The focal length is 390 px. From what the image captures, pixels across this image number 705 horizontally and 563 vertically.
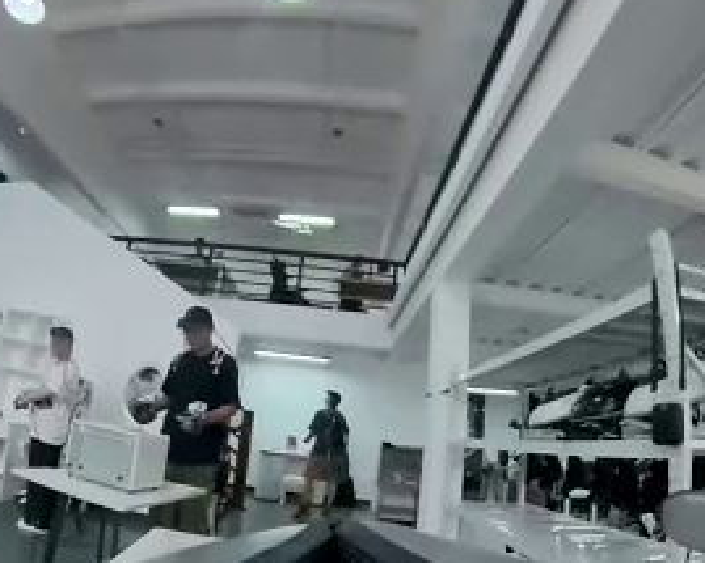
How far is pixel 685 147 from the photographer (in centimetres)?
173.7

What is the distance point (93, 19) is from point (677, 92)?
5754 mm

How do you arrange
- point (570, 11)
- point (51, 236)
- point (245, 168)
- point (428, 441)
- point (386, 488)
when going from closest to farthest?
point (570, 11), point (428, 441), point (51, 236), point (386, 488), point (245, 168)

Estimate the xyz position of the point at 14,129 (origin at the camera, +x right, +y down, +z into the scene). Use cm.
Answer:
(-456.7, -221.0, 429.9)

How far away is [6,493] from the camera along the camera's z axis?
2.547m

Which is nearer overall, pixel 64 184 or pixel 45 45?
pixel 45 45

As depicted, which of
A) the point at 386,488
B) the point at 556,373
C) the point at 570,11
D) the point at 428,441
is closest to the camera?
the point at 570,11

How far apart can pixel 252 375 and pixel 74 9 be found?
17.614 feet

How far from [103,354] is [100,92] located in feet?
13.372

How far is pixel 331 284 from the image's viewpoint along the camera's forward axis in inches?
226.81

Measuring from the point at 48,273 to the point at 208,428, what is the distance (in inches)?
112.86

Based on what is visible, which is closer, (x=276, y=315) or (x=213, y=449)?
(x=213, y=449)

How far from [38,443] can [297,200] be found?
16.411 ft

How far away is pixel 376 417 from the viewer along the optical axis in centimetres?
535.3

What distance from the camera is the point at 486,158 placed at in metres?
2.190

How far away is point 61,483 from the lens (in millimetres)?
1329

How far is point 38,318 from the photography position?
3.337 meters

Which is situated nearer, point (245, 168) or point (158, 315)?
point (158, 315)

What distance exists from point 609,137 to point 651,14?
0.914 metres

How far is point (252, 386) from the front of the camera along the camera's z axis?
535.5cm

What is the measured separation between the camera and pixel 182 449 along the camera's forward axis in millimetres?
2048

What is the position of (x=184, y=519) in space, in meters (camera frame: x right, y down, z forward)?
(-0.981, 1.385, 1.959)

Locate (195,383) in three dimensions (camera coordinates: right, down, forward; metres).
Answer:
(-0.932, 0.597, 2.191)
